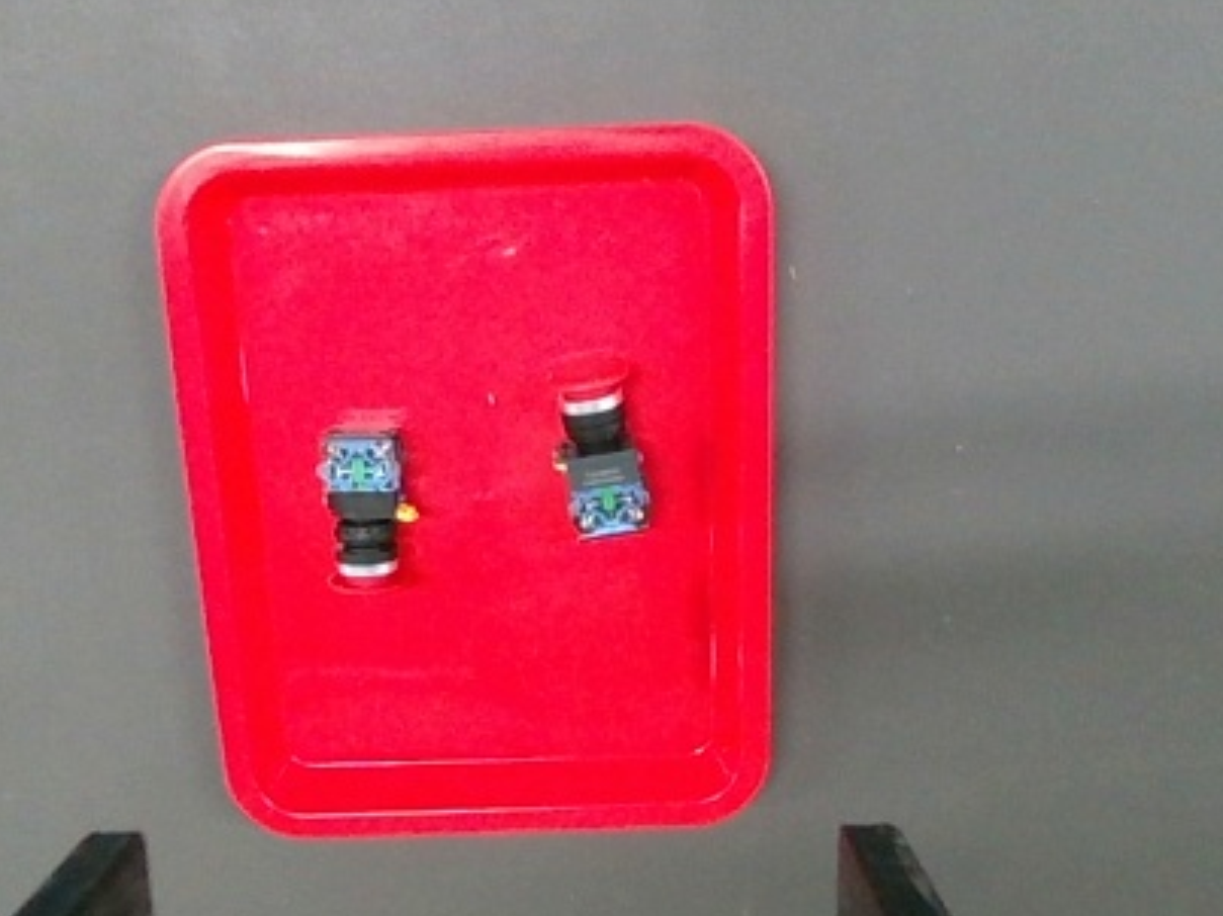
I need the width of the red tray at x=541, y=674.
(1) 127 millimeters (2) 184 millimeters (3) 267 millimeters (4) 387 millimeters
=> 3
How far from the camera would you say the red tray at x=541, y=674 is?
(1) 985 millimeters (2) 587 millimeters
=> 2
